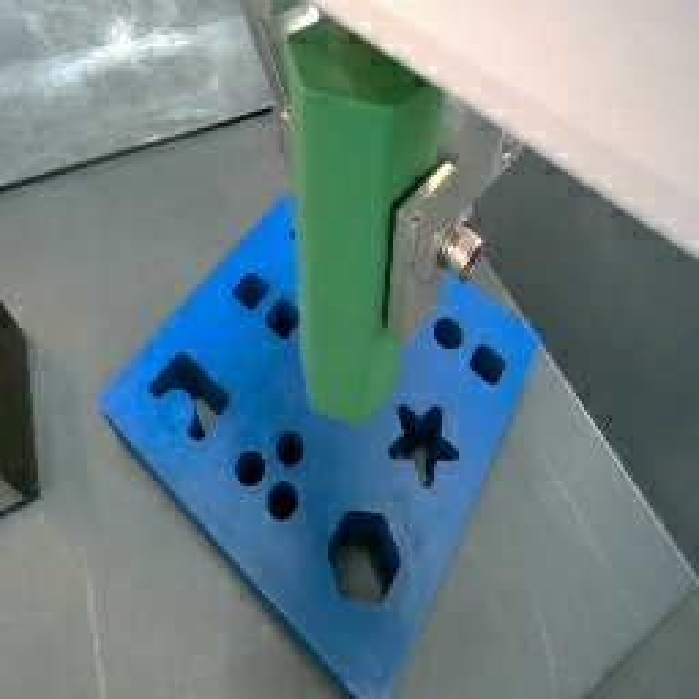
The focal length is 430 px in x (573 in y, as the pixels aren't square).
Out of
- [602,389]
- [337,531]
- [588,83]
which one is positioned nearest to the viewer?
[588,83]

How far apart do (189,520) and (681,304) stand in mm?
352

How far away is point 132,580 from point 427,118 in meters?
0.28

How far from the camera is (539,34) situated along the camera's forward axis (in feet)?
0.21

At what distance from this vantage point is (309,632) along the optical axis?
229 millimetres

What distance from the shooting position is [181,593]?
278 millimetres

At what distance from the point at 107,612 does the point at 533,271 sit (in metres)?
0.38

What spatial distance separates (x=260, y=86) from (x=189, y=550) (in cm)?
39.2

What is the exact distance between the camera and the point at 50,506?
29.8cm

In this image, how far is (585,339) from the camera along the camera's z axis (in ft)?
1.14

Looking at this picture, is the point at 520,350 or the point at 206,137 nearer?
the point at 520,350

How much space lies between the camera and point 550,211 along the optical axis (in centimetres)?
35.7

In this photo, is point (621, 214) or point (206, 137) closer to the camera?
point (621, 214)

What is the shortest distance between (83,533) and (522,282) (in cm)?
38.5

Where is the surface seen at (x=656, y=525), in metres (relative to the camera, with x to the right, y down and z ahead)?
(0.235, 0.099, 0.315)

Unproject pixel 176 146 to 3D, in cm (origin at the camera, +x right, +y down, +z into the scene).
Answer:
(-18.4, -16.9, 47.0)

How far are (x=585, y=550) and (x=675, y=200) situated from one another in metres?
0.30

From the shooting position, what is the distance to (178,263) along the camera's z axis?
39.8 cm

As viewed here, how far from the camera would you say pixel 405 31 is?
0.07 meters

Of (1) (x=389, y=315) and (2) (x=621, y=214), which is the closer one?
(1) (x=389, y=315)

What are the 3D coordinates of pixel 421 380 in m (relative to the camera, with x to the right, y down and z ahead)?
(0.056, 0.017, 0.300)

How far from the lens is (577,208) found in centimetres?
33.7

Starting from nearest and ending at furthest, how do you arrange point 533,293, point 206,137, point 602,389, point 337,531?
point 337,531, point 602,389, point 533,293, point 206,137
